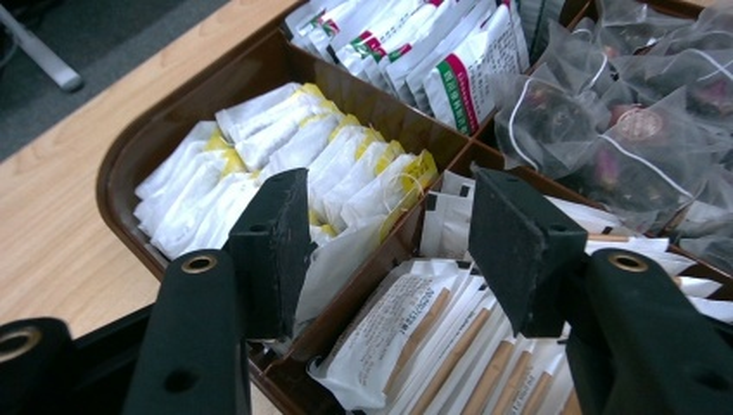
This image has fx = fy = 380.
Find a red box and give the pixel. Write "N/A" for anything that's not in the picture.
N/A
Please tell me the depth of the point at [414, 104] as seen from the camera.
About 7 inches from the camera.
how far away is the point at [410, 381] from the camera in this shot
The point at [410, 381] sits about 5 inches away.
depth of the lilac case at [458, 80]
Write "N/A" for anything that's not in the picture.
N/A
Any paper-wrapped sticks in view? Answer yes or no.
Yes
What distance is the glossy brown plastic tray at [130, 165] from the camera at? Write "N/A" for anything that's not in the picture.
Approximately 7 inches.
